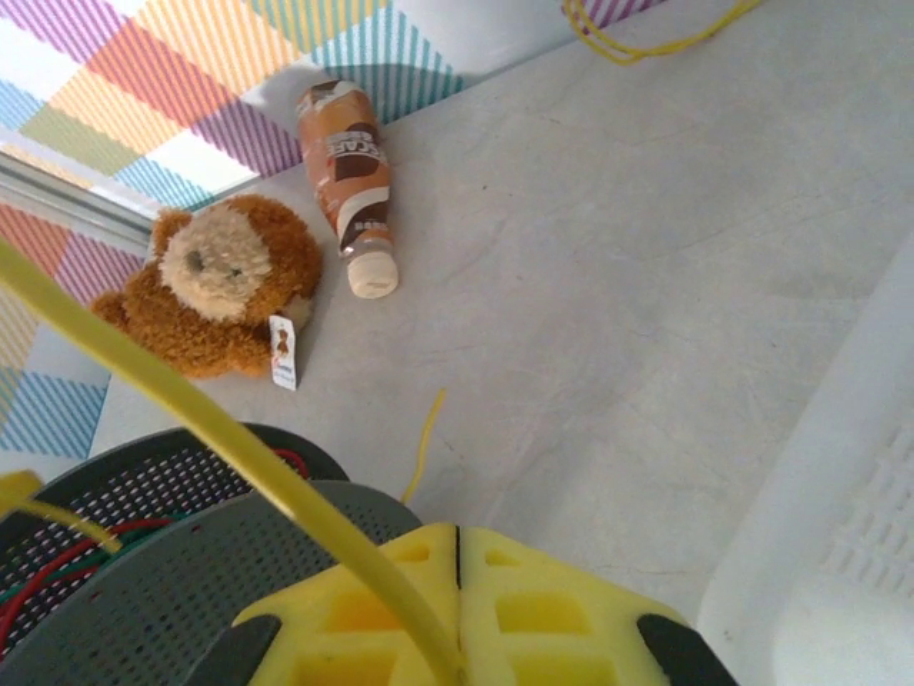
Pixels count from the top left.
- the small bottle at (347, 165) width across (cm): 5.1
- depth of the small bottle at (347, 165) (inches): 15.0
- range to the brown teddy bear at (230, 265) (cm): 38.8
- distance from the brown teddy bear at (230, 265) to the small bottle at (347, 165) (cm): 10.7
